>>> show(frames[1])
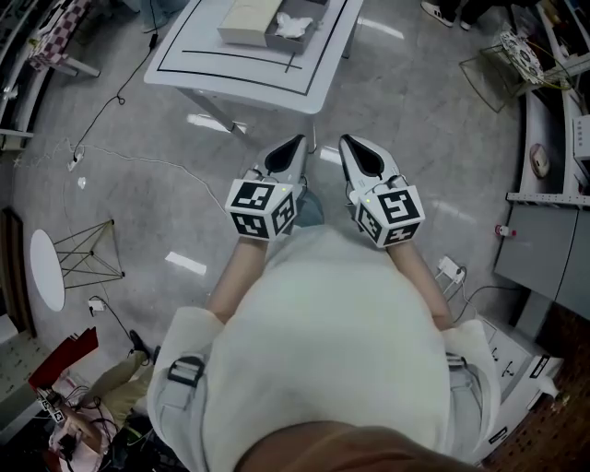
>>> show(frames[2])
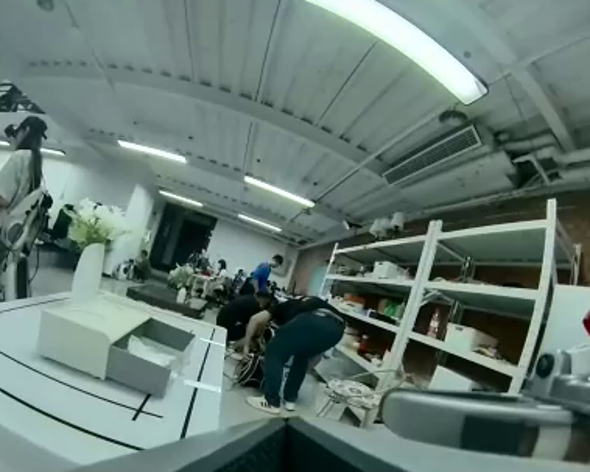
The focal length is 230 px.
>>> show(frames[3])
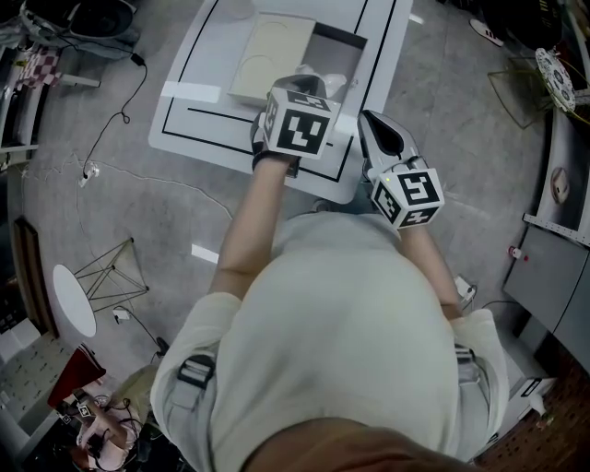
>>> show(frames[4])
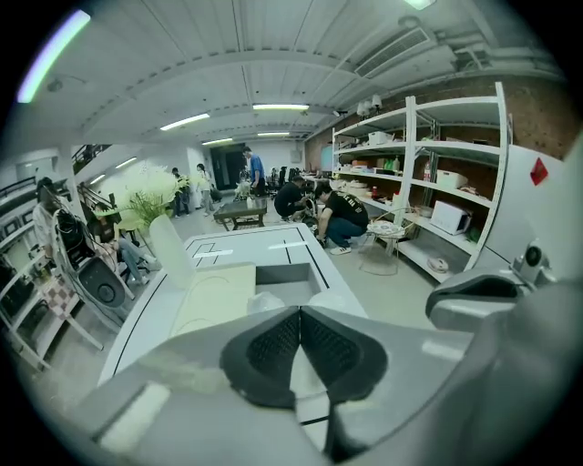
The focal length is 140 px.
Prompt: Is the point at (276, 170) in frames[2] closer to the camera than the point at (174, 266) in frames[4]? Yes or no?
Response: No.

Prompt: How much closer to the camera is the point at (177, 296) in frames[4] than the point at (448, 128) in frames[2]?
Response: 167 cm.

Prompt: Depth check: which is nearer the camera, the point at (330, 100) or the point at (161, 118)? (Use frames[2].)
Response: The point at (330, 100).

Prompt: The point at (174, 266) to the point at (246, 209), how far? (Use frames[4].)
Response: 124 cm.

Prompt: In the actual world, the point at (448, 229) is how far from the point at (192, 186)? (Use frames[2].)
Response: 467 cm.

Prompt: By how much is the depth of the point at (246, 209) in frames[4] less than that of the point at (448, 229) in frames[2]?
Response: 96 cm.

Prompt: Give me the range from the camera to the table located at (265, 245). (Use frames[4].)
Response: 50 cm.

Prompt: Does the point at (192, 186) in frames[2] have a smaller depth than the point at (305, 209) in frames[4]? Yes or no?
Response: No.

